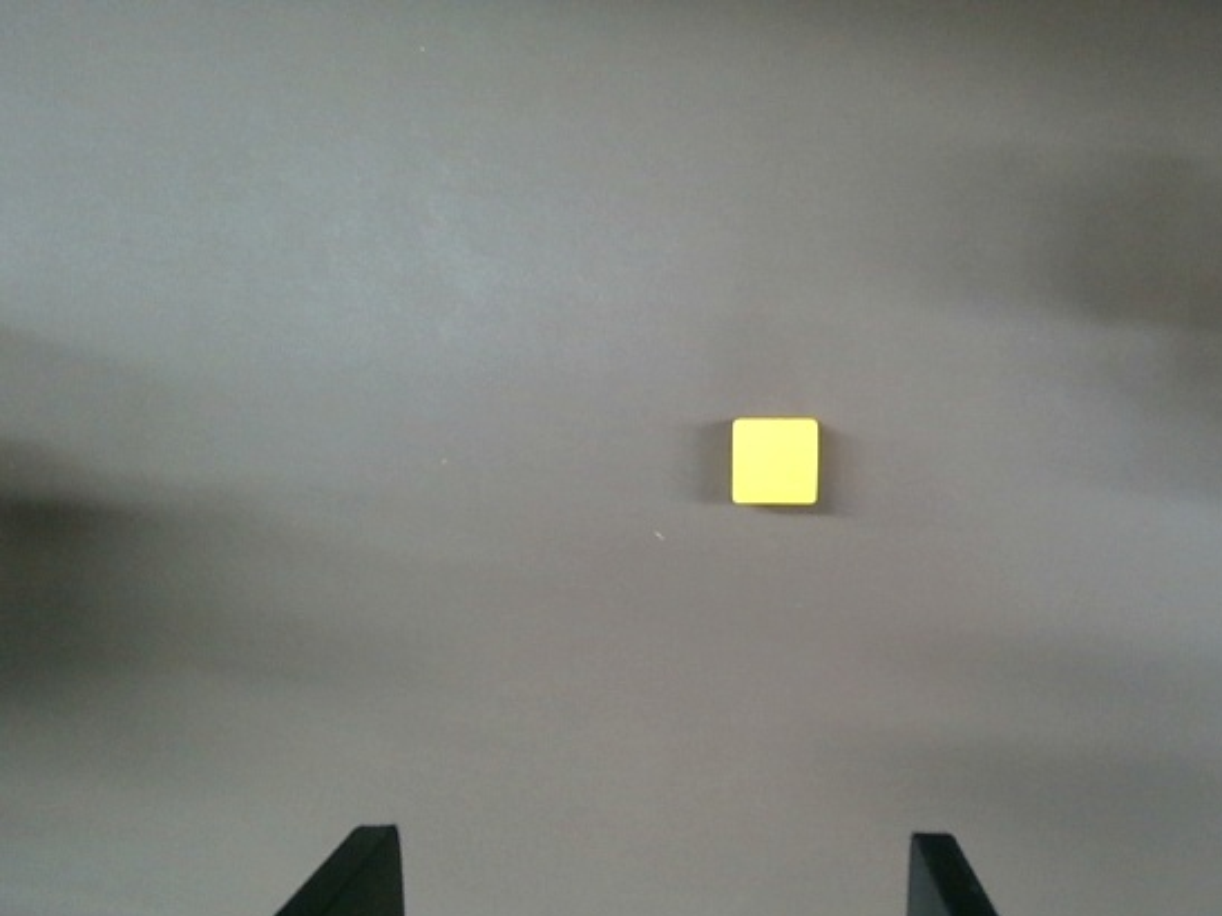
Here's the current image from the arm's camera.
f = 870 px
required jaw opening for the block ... 5.0 centimeters
